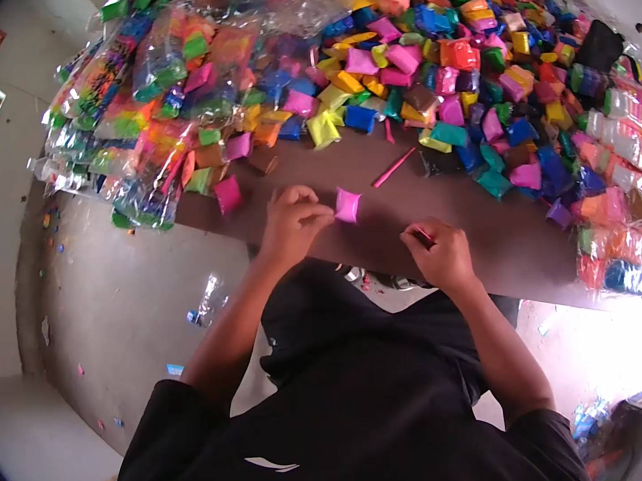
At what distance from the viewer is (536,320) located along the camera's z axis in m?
0.917

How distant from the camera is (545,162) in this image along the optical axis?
0.379m

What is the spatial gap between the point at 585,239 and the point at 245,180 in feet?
2.238

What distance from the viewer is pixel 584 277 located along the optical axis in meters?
0.339

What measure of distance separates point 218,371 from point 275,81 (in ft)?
1.712

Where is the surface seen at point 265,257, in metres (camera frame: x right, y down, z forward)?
(-0.084, 0.026, 0.411)

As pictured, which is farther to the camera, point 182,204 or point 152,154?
point 182,204

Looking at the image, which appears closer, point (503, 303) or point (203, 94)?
point (203, 94)

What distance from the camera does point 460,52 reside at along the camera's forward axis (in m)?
0.348

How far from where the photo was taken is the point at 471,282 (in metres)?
0.356

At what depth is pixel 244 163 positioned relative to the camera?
19.56 inches

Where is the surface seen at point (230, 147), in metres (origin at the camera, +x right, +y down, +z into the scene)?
(-0.184, -0.184, 0.511)

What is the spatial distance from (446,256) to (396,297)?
71.9cm

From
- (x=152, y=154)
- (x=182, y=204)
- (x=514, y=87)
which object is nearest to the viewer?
(x=514, y=87)

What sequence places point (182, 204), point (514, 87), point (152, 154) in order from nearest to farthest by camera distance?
point (514, 87) → point (152, 154) → point (182, 204)

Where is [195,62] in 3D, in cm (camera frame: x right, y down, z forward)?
(-26.5, -35.3, 42.8)

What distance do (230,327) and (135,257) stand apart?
4.502ft

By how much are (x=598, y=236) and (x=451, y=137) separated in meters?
0.343

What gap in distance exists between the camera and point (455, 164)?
1.417ft

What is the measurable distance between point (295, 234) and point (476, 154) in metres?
0.345

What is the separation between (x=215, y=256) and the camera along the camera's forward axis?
1.446 m

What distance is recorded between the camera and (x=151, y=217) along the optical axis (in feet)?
1.569

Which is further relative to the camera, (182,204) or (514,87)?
(182,204)
